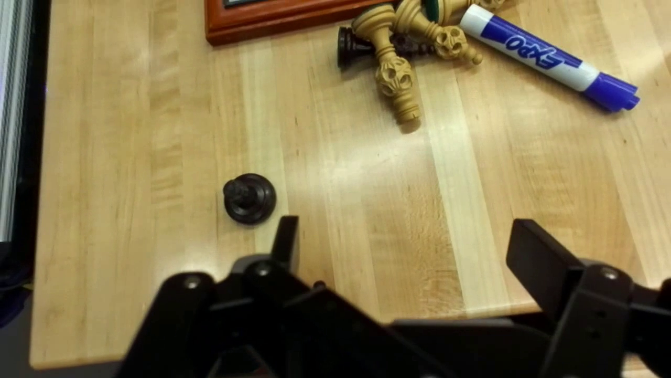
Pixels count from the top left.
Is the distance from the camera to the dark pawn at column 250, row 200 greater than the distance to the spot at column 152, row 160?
no
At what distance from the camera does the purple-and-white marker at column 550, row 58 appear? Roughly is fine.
10 inches or so.
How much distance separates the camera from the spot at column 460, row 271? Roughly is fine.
It's about 10 inches away.
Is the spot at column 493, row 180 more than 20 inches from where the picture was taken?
no
